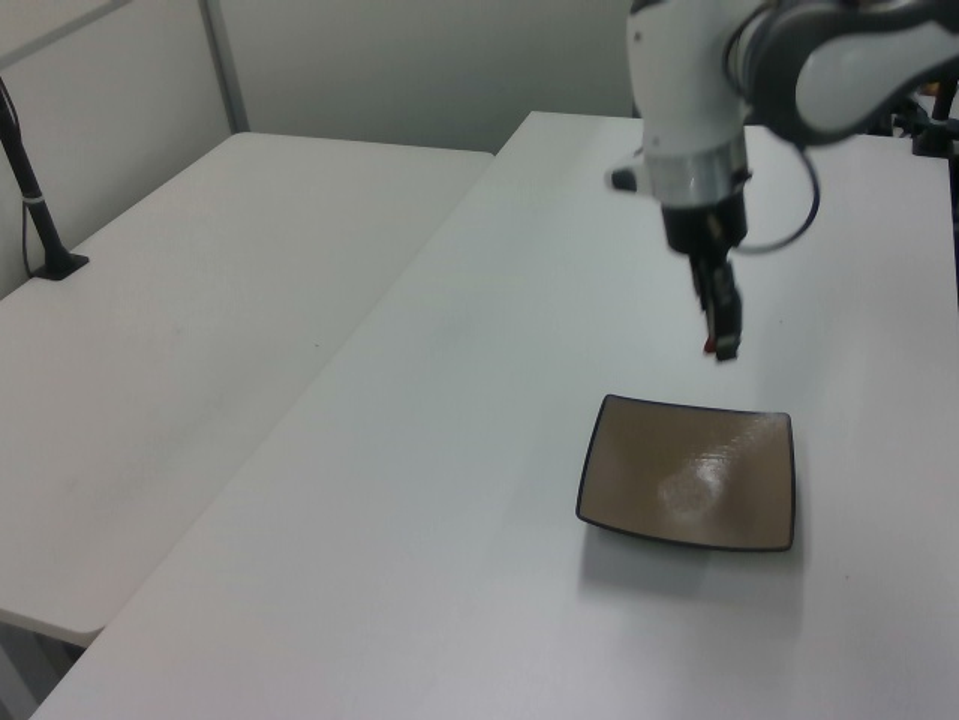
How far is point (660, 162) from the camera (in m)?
0.80
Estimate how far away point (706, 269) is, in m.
0.84
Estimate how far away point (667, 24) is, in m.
0.73
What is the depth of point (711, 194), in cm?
79.6
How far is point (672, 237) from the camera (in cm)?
84.8
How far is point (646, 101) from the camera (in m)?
0.77
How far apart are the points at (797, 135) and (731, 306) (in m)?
0.18
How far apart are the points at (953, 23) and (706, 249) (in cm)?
26.1
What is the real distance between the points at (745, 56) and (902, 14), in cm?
11.8
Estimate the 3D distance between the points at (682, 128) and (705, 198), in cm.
6.6
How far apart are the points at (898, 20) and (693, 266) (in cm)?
29.2
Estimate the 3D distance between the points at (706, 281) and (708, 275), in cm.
1.1
